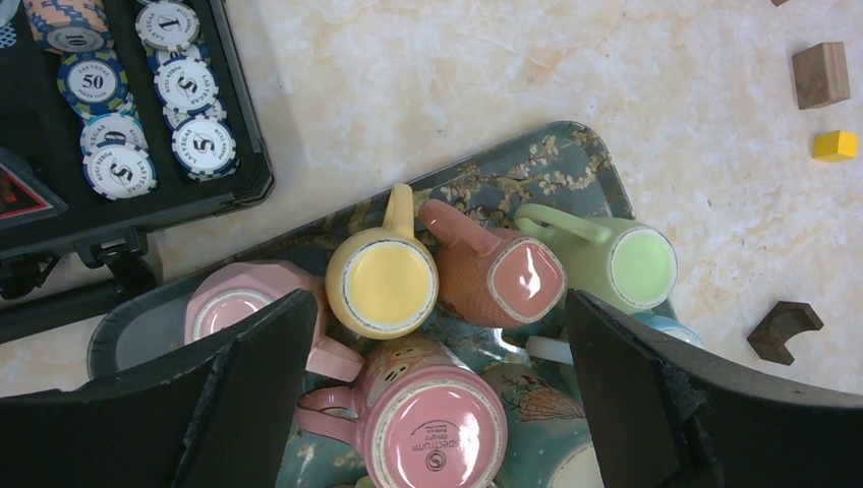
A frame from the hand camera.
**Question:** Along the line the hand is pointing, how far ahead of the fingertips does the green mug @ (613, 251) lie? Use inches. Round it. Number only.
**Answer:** 4

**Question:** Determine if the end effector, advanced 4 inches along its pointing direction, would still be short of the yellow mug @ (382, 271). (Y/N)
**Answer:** N

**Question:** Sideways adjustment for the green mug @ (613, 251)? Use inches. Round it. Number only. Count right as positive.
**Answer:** 5

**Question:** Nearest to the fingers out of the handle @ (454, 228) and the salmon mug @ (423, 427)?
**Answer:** salmon mug

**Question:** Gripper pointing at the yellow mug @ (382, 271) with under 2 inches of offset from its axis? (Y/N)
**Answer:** N

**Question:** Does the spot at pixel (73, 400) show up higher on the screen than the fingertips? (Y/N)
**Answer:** N

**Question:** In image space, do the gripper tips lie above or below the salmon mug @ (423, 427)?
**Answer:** above

